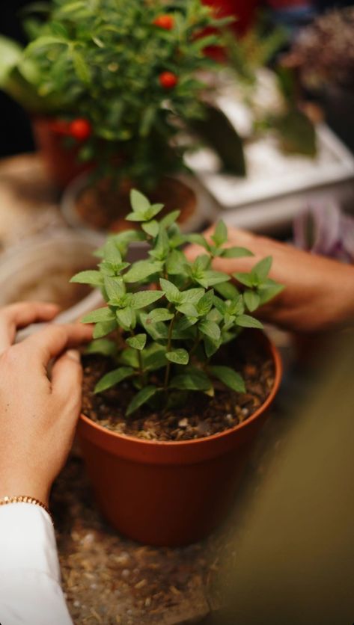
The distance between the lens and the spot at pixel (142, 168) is 811 millimetres.
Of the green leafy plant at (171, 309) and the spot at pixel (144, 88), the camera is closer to the green leafy plant at (171, 309).
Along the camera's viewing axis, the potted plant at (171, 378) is 651 millimetres out.
